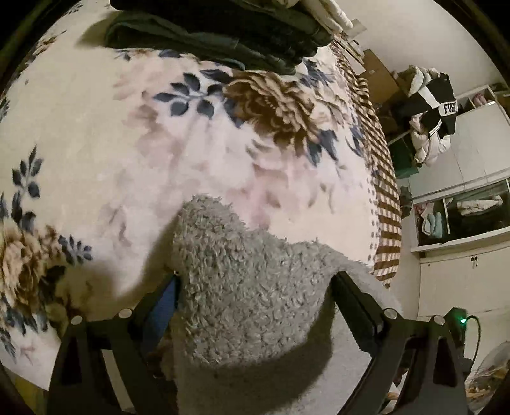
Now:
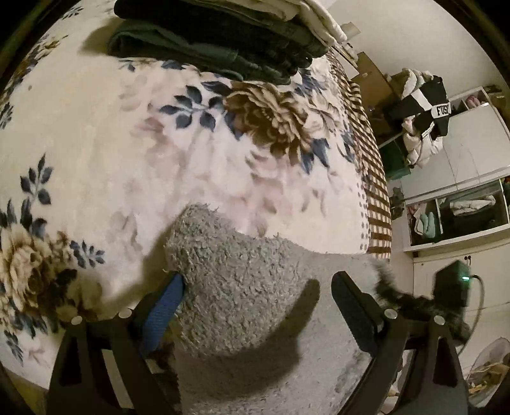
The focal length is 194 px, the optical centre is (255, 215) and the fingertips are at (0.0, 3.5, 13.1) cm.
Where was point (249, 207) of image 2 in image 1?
[250, 200]
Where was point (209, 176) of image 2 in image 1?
[206, 166]
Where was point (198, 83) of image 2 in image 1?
[196, 70]
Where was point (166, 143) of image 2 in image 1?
[160, 131]
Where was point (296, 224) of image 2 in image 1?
[303, 221]
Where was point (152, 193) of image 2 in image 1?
[143, 184]
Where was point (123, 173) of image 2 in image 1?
[113, 163]
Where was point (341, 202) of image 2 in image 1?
[350, 198]
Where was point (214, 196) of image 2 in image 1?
[211, 187]
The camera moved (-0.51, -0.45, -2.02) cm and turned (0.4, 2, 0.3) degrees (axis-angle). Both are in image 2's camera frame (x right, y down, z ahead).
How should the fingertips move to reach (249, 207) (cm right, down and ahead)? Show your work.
In image 1: (250, 200)
Lens distortion: small
With the camera's turn undone = (250, 200) rotated by (-0.4, -2, -0.3) degrees = (243, 201)
Disparity in x = 243 - 249 = -6 px, too small to triangulate
Depth by eye ≈ 21.0 cm
Right of the camera = (x - centre x) × depth / focal length = (249 - 255) × 21.0 / 194 = -0.6 cm
Down from the camera = (y - centre y) × depth / focal length = (207 - 215) × 21.0 / 194 = -0.9 cm
From the fingertips = (right, down, depth) - fingertips = (-0.6, -0.9, 21.0) - (0.0, 3.5, 13.1) = (-0.6, -4.4, 7.9) cm
Would closing now pinch that exact spot? no
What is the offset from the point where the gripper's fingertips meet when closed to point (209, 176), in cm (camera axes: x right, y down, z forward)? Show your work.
In image 1: (206, 166)
Lens distortion: too large to triangulate
Depth by eye ≈ 19.3 cm
Right of the camera ≈ -4.7 cm
Down from the camera ≈ -4.0 cm
From the fingertips = (right, down, depth) - fingertips = (-4.7, -4.0, 19.3) - (0.0, 3.5, 13.1) = (-4.7, -7.5, 6.2) cm
Would closing now pinch that exact spot? no
